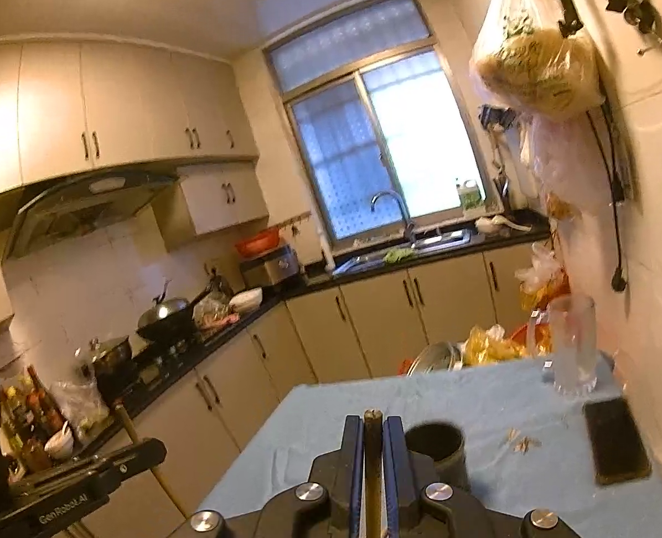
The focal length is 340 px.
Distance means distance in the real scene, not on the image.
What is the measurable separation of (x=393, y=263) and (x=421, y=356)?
0.641 m

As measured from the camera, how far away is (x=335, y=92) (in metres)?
2.166

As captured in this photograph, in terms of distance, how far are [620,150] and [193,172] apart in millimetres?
1942

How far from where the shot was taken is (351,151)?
225.6 centimetres

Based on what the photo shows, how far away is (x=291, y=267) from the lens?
195.1 centimetres

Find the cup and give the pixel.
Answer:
(438, 452)

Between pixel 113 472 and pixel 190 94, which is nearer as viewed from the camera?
pixel 113 472

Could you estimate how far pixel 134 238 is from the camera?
1.704 m

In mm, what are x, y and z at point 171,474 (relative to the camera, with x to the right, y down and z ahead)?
(-604, 697, 969)

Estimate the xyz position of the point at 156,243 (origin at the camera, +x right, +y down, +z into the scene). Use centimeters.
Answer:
(-103.2, -19.4, 184.3)

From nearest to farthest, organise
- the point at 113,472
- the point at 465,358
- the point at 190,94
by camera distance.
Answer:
the point at 113,472 → the point at 465,358 → the point at 190,94

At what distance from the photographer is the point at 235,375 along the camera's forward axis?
4.690 feet

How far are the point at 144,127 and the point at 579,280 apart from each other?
78.45 inches

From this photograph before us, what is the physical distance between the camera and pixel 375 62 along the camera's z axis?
1.984 metres

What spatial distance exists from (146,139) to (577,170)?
1730 millimetres

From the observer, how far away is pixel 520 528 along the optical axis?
0.167 feet

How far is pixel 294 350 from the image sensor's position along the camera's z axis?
1.865 metres

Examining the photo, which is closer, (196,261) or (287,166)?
(196,261)
